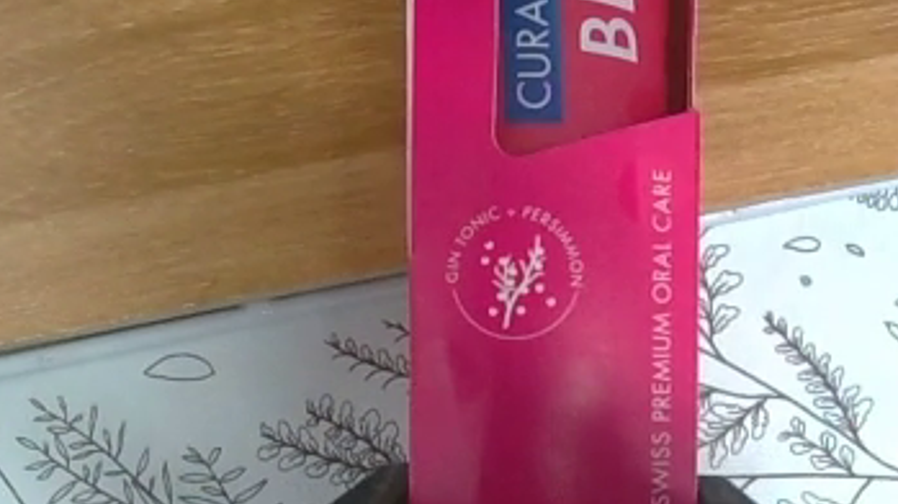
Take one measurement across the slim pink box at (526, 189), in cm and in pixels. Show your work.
Real size ≈ 3.5 cm
Endpoints: (410, 189), (698, 189)
Size in pixels = 698 - 410 = 288 px
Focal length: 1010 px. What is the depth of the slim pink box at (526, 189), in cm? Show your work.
Distance = focal length · real size / size in pixels = 1010 · 3.5 / 288 = 12.3 cm
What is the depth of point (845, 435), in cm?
17.3
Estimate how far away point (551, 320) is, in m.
0.123
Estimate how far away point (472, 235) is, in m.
0.122
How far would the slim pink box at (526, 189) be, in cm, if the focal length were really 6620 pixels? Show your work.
Distance = focal length · real size / size in pixels = 6620 · 3.5 / 288 = 80.5 cm
